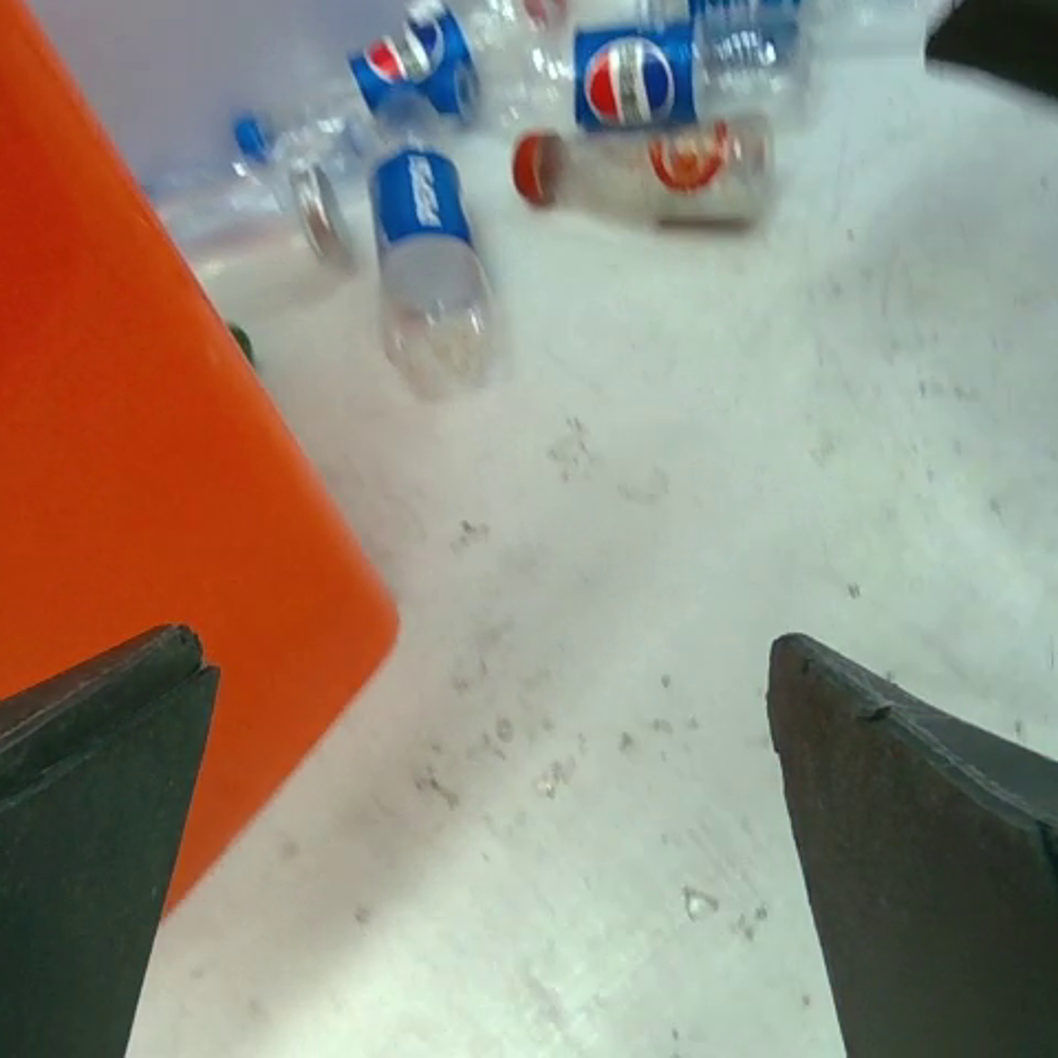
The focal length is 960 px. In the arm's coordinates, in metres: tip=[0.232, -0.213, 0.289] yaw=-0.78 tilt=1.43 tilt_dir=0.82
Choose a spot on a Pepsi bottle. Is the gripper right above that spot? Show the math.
Pepsi bottle: at (433, 281)
Going straight down, the gripper lands at: (640, 933)
Offset right in the image ≈ -0.089 m
Offset up in the image ≈ 0.323 m
Image right, in the arm's axes = (cos(yaw), sin(yaw)) = (cos(-0.78), sin(-0.78)) = (0.711, -0.703)
Image up, in the arm's axes = (-sin(yaw), cos(yaw)) = (0.703, 0.711)
Move = offset right × image right + offset up × image up = -0.089 × (0.711, -0.703) + 0.323 × (0.703, 0.711) = (0.164, 0.292) m
New position = tip + move = (0.232, -0.213) + (0.164, 0.292) = (0.396, 0.079) m
Distance to move = √(0.164² + 0.292²) = 0.335 m
Lined up (within 0.02 m)? 0.335 ≥ 0.02, so no
